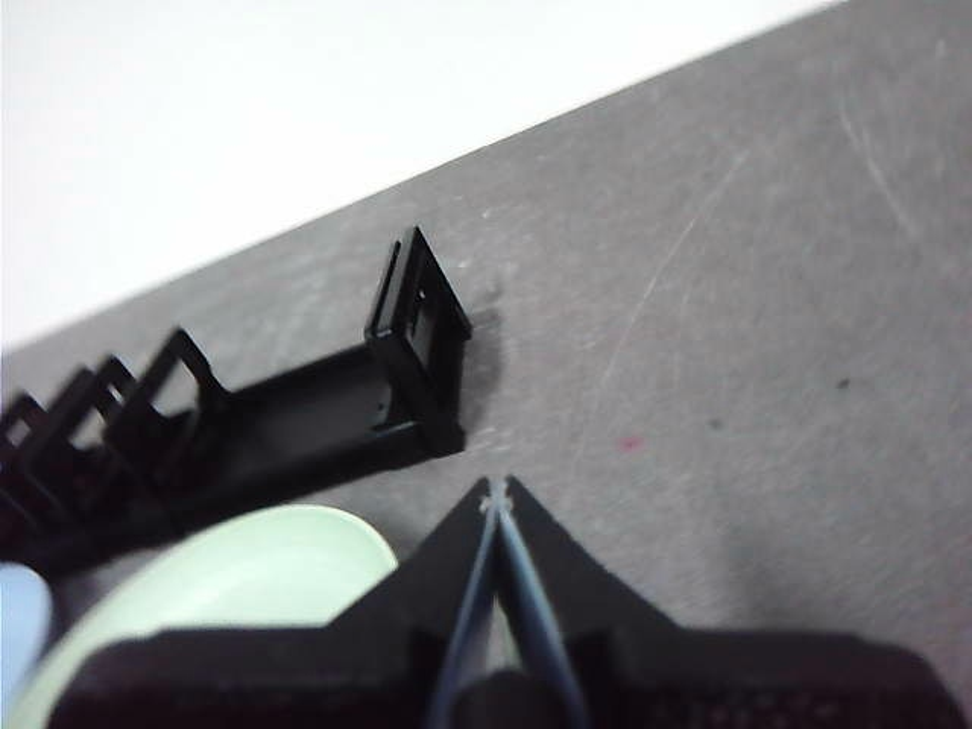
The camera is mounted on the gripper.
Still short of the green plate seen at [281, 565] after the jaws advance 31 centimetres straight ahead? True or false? false
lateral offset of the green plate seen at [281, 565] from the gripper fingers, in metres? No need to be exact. 0.10 to the left
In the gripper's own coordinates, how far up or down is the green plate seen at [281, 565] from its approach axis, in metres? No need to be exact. 0.14 down
